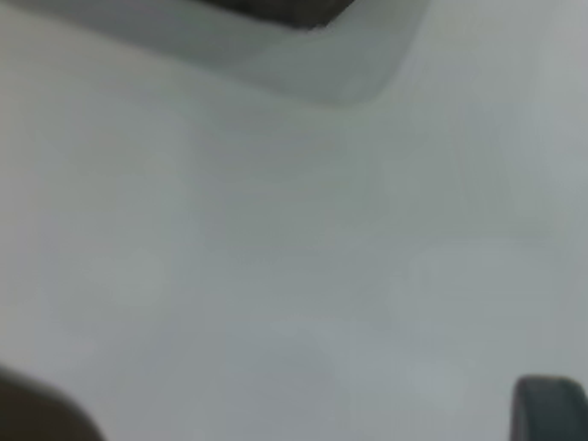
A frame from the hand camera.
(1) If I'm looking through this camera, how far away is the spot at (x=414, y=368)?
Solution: 443 mm
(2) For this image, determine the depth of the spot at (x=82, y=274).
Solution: 459 mm
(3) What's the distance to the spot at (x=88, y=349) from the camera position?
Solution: 444 mm
